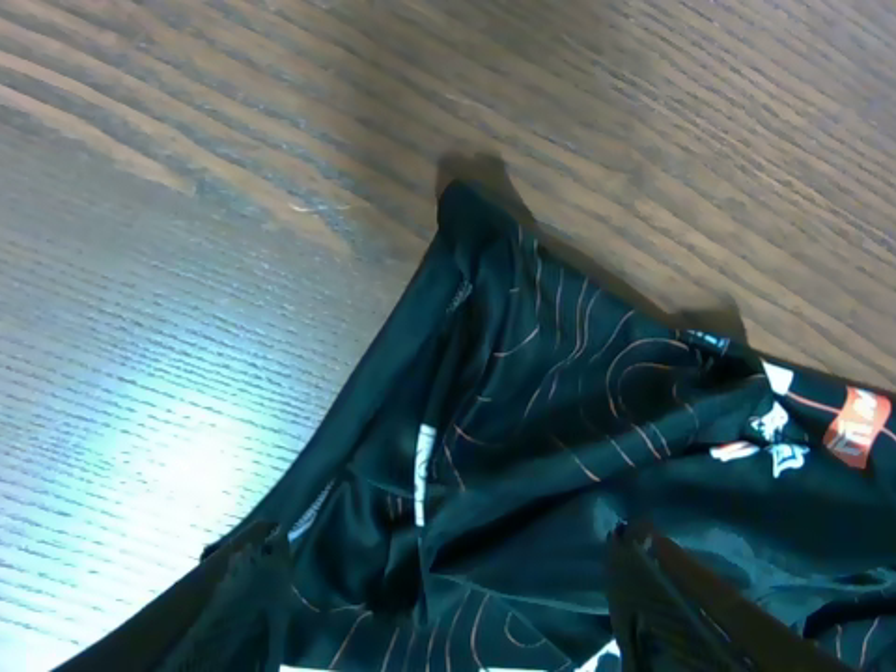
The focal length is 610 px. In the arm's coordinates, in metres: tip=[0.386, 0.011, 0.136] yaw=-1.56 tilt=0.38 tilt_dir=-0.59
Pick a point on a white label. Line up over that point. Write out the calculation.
White label: pixel (426, 441)
Spot straight below the gripper: (366, 370)
Error right in the picture ≈ 0.022 m
Error up in the picture ≈ -0.026 m
Picture right, in the arm's axes = (cos(yaw), sin(yaw)) = (cos(-1.56), sin(-1.56)) = (0.011, -1.000)
Picture up, in the arm's axes = (-sin(yaw), cos(yaw)) = (1.000, 0.011)
Move = error right × picture right + error up × picture up = 0.022 × (0.011, -1.000) + (-0.026) × (1.000, 0.011) = (-0.026, -0.022) m
New position = tip + move = (0.386, 0.011) + (-0.026, -0.022) = (0.360, -0.011) m
Distance to move = √((-0.026)² + (-0.022)²) = 0.034 m
Lined up already (within 0.02 m)? 0.034 ≥ 0.02, so no
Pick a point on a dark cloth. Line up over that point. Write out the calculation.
Dark cloth: pixel (590, 419)
Spot straight below the gripper: (366, 370)
Error right in the picture ≈ 0.087 m
Error up in the picture ≈ -0.020 m
Picture right, in the arm's axes = (cos(yaw), sin(yaw)) = (cos(-1.56), sin(-1.56)) = (0.011, -1.000)
Picture up, in the arm's axes = (-sin(yaw), cos(yaw)) = (1.000, 0.011)
Move = error right × picture right + error up × picture up = 0.087 × (0.011, -1.000) + (-0.020) × (1.000, 0.011) = (-0.019, -0.087) m
New position = tip + move = (0.386, 0.011) + (-0.019, -0.087) = (0.367, -0.076) m
Distance to move = √((-0.019)² + (-0.087)²) = 0.089 m
Lined up already (within 0.02 m)? 0.089 ≥ 0.02, so no
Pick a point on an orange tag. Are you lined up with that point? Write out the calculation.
Orange tag: pixel (852, 432)
Spot straight below the gripper: (366, 370)
Error right in the picture ≈ 0.224 m
Error up in the picture ≈ -0.035 m
Picture right, in the arm's axes = (cos(yaw), sin(yaw)) = (cos(-1.56), sin(-1.56)) = (0.011, -1.000)
Picture up, in the arm's axes = (-sin(yaw), cos(yaw)) = (1.000, 0.011)
Move = error right × picture right + error up × picture up = 0.224 × (0.011, -1.000) + (-0.035) × (1.000, 0.011) = (-0.033, -0.224) m
New position = tip + move = (0.386, 0.011) + (-0.033, -0.224) = (0.353, -0.213) m
Distance to move = √((-0.033)² + (-0.224)²) = 0.226 m
Lined up (within 0.02 m)? 0.226 ≥ 0.02, so no
